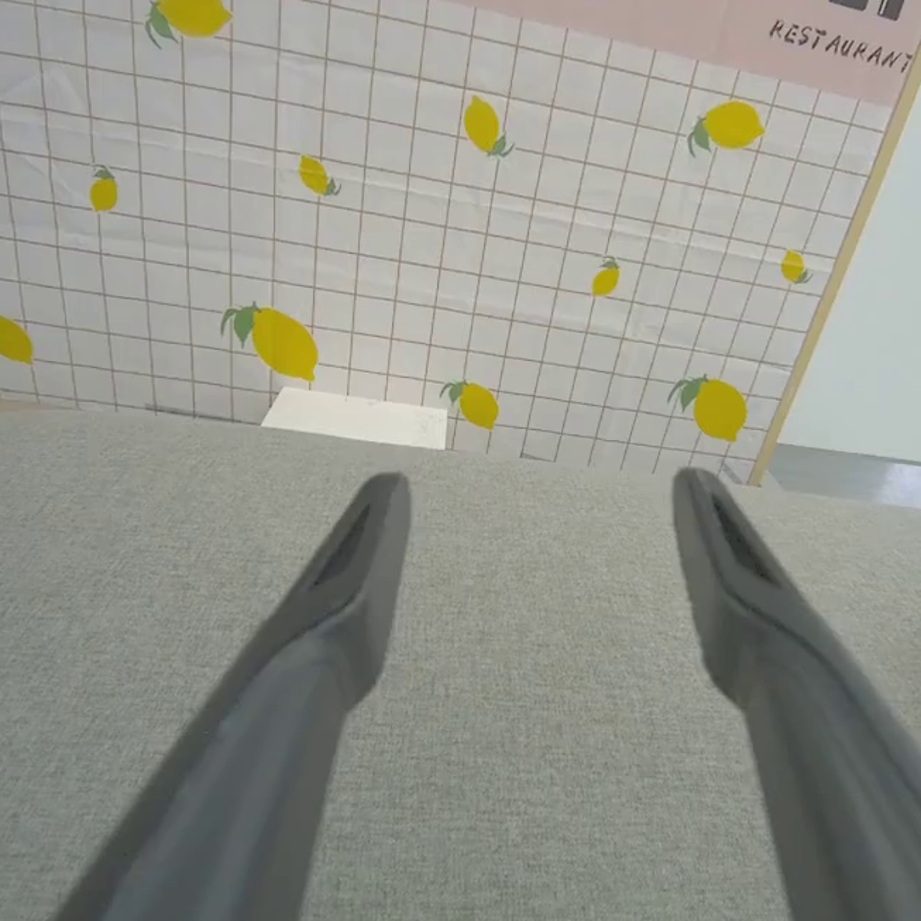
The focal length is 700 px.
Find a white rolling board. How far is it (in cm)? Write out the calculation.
Location: (306, 411)
Edge pixels: (272, 406), (446, 431)
Size in the image = sqrt((446 - 272)**2 + (431 - 406)**2) = 176 px
Actual size ~ 22.3 cm
Depth = focal length * actual size / size in the image = 700 * 22.3 / 176 = 88.7 cm
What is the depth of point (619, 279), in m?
0.88
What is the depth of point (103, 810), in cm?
19.4
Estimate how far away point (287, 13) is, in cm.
71.4
